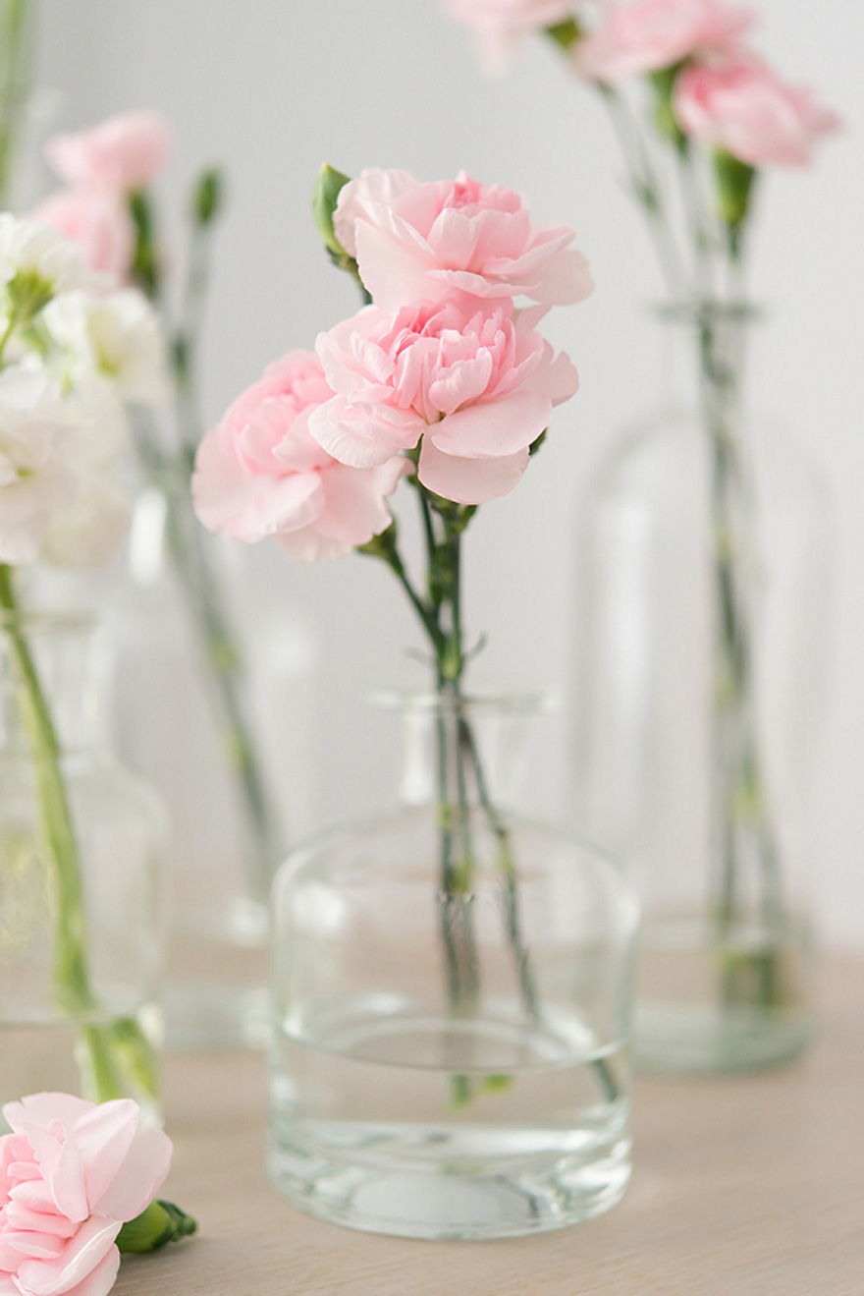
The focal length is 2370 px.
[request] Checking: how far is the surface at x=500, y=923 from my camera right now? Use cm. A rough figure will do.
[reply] 54 centimetres.
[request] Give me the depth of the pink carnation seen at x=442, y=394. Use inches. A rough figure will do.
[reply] 18 inches.
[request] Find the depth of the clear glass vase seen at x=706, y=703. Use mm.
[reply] 666 millimetres.
